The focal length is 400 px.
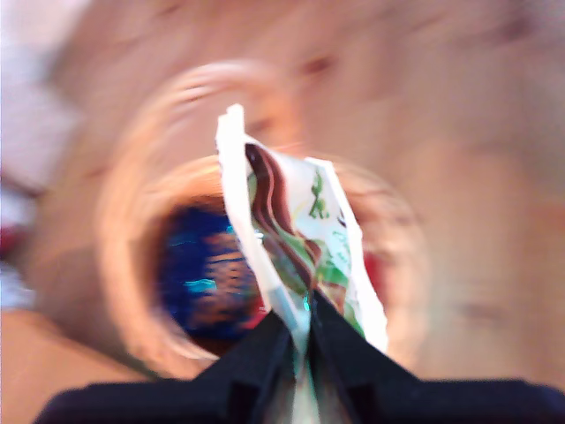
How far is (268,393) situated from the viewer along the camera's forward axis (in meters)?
0.080

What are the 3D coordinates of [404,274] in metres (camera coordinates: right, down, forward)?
(0.112, 0.056, 0.387)

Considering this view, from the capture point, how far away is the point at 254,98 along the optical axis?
50.6cm

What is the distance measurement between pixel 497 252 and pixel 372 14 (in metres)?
0.348

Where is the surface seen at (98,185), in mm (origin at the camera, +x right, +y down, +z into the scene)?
(-231, -39, 488)

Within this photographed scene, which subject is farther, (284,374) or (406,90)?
(406,90)

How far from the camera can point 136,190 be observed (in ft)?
1.561

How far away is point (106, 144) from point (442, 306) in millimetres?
438

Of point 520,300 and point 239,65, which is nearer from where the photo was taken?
point 520,300

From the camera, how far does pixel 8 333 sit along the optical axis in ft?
1.156

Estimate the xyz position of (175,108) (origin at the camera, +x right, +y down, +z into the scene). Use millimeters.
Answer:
(-147, -141, 520)

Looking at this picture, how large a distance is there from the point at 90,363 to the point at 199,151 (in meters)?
0.256

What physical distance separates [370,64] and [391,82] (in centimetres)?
4.0

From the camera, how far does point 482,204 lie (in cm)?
40.2

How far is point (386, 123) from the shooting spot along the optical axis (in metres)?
0.460

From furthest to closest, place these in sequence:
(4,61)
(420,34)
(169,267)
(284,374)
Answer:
(420,34)
(4,61)
(169,267)
(284,374)

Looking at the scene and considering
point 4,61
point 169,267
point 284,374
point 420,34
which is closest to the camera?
point 284,374

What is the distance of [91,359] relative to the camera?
0.351 meters

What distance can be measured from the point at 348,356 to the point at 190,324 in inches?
9.77

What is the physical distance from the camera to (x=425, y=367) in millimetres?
351

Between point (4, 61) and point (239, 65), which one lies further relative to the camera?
point (239, 65)

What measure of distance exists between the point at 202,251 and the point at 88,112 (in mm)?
332

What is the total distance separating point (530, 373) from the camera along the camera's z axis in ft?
1.100
